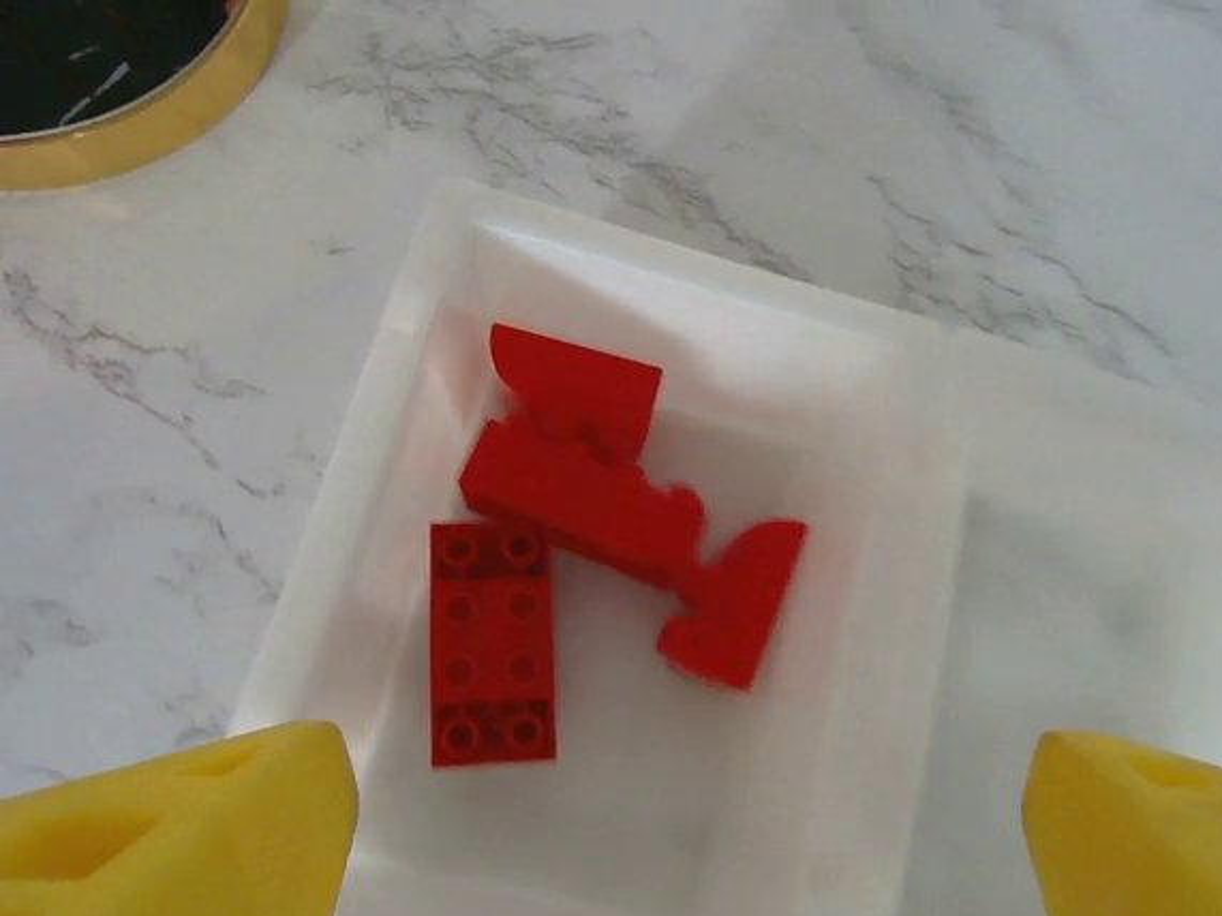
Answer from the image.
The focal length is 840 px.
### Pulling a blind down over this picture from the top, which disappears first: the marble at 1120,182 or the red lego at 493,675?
the marble

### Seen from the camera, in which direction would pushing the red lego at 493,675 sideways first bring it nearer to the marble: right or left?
right

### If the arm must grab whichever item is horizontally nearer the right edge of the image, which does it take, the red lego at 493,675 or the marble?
the marble

